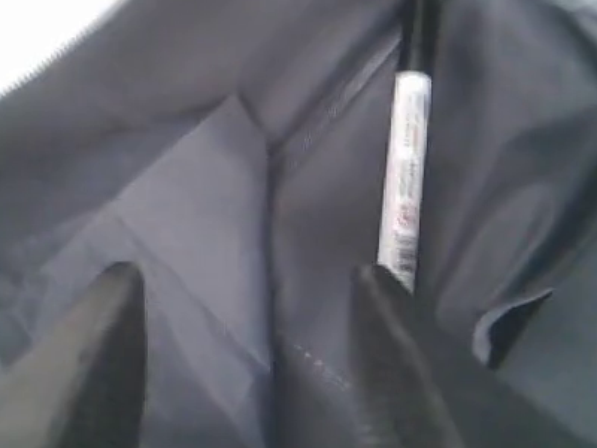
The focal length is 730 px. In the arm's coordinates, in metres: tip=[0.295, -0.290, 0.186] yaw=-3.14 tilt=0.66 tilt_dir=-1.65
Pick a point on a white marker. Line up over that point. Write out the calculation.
White marker: pixel (406, 162)
Spot straight below the gripper: (219, 331)
Gap right in the picture ≈ 0.064 m
Gap up in the picture ≈ 0.056 m
Picture right, in the arm's axes = (cos(yaw), sin(yaw)) = (cos(-3.14), sin(-3.14)) = (-1.000, -0.002)
Picture up, in the arm's axes = (-sin(yaw), cos(yaw)) = (0.002, -1.000)
Move = gap right · picture right + gap up · picture up = 0.064 · (-1.000, -0.002) + 0.056 · (0.002, -1.000) = (-0.064, -0.056) m
New position = tip + move = (0.295, -0.290) + (-0.064, -0.056) = (0.231, -0.346) m
Distance to move = √((-0.064)² + (-0.056)²) = 0.085 m
Lined up before moving (within 0.02 m)? 0.085 ≥ 0.02, so no
